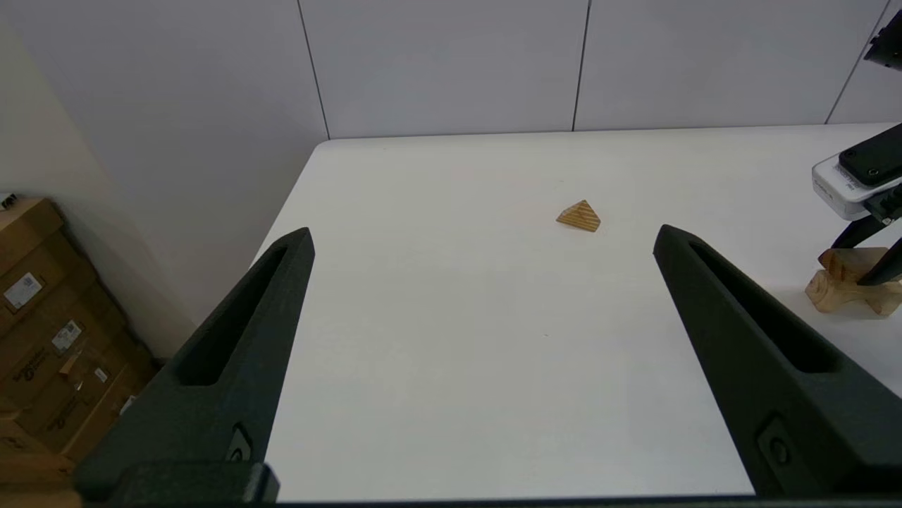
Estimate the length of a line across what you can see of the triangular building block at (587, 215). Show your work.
Physical span ~ 4.4 cm
Edge pixels: (564, 209), (600, 219)
Apparent span = sqrt((600 - 564)**2 + (219 - 209)**2) = 37 px
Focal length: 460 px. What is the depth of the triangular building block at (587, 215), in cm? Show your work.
Distance from the camera = focal length * physical span / apparent span = 460 * 4.4 / 37 = 54.7 cm
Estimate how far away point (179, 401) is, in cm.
7.1
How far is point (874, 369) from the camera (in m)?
0.376
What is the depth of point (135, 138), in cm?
72.5
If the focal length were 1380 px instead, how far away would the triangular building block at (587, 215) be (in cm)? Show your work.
Distance from the camera = focal length * physical span / apparent span = 1380 * 4.4 / 37 = 164.1 cm
